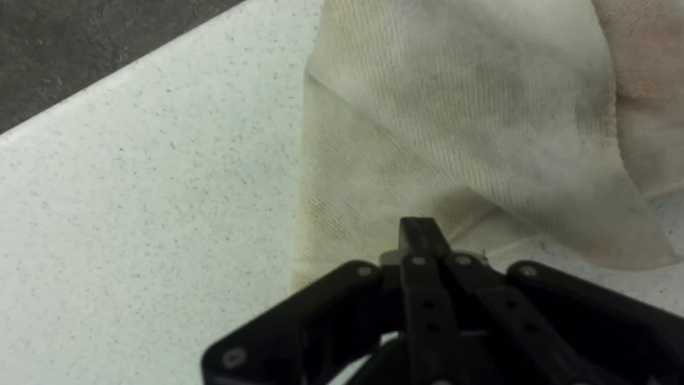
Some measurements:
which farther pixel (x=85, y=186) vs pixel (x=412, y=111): pixel (x=85, y=186)
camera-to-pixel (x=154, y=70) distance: 203 mm
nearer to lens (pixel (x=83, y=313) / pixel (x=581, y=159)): pixel (x=581, y=159)
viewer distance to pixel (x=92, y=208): 240 mm
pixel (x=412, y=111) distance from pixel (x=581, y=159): 76 mm
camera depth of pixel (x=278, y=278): 245 mm
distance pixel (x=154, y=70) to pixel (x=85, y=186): 89 mm
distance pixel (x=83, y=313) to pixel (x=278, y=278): 147 mm
